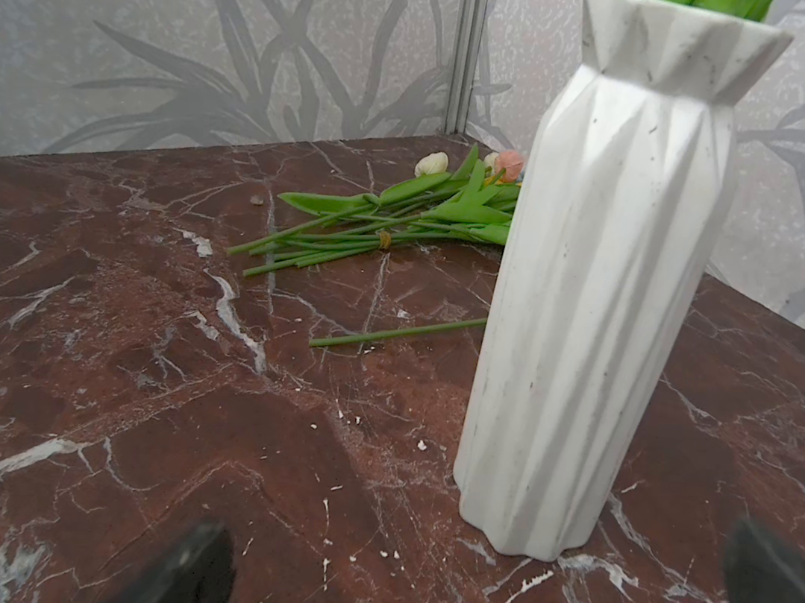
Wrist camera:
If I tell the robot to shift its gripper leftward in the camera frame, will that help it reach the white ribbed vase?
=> no
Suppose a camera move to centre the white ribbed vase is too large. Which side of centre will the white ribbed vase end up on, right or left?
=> left
